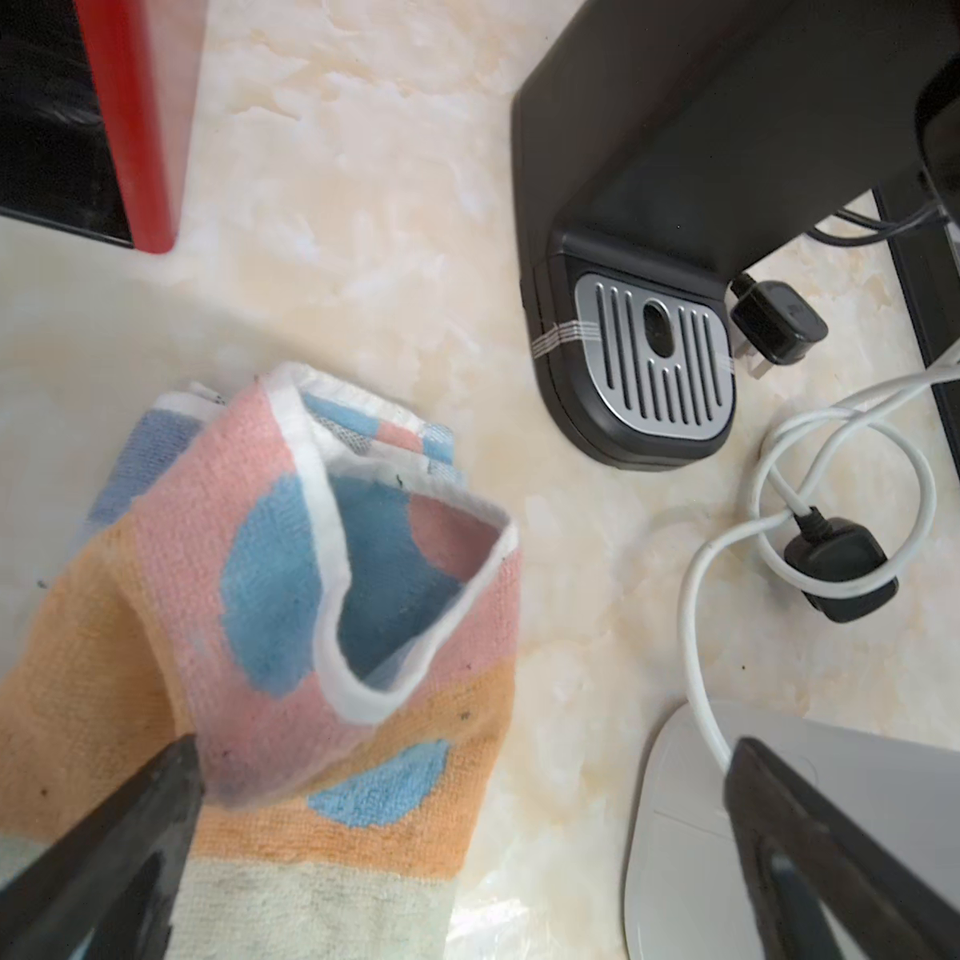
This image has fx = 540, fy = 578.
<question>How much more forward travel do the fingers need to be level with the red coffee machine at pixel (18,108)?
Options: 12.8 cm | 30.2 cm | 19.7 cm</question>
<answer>12.8 cm</answer>
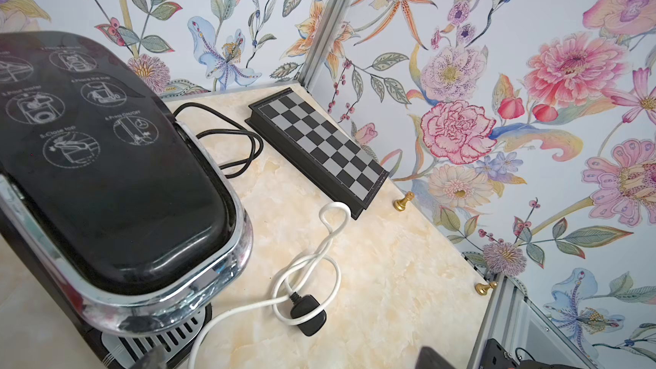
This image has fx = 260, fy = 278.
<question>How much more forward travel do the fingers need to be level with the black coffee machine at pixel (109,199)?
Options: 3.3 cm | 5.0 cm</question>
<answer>5.0 cm</answer>
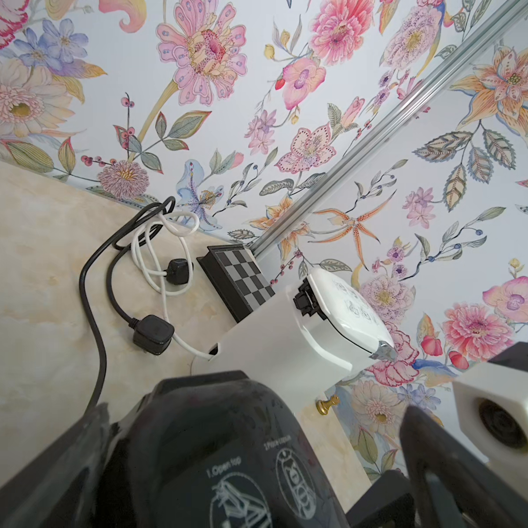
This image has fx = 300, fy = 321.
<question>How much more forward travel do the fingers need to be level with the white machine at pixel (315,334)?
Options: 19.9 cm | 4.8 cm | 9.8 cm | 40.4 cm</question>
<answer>19.9 cm</answer>
